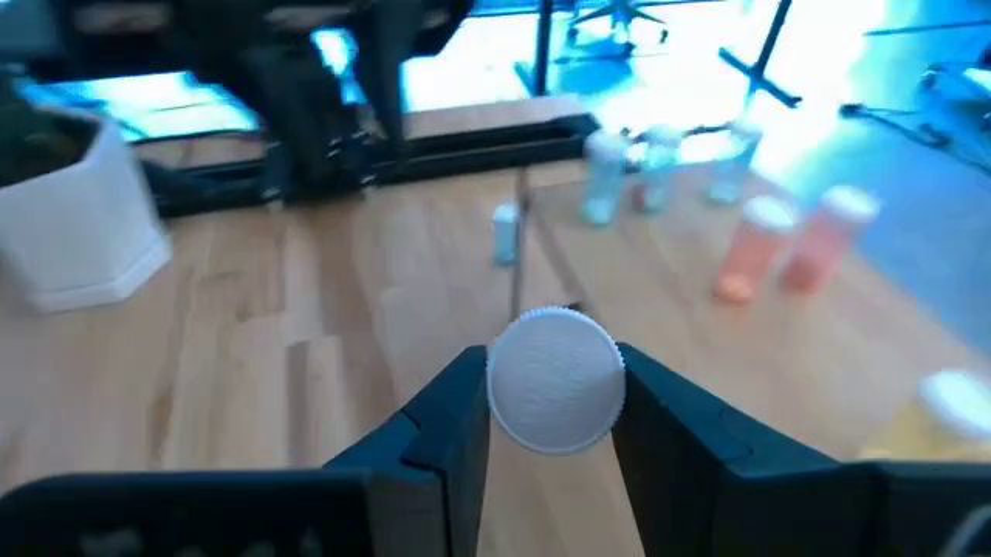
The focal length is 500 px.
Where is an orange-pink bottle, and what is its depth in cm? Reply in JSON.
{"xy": [768, 222], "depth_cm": 25.6}
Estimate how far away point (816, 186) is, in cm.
223.9
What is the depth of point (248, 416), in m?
0.395
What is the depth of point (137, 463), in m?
0.364
